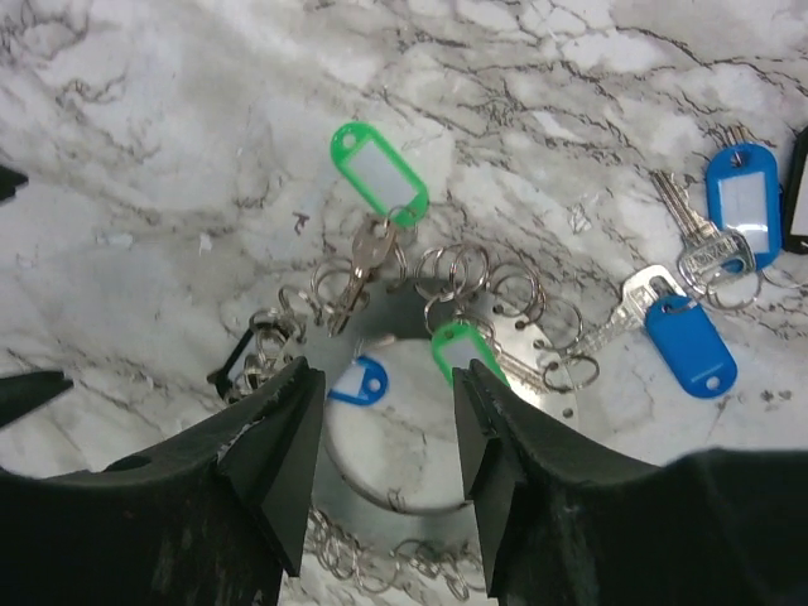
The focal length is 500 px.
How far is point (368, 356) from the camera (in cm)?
22.2
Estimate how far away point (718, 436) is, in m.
0.21
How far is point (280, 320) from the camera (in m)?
0.22
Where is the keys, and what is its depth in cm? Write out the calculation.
Location: (638, 298)
Opposite edges: (564, 356), (671, 275)
Apparent size = sqrt((671 - 564)**2 + (356 - 275)**2) = 134 px
True size ~ 5.3 cm
Depth = focal length * true size / apparent size = 500 * 5.3 / 134 = 19.8 cm
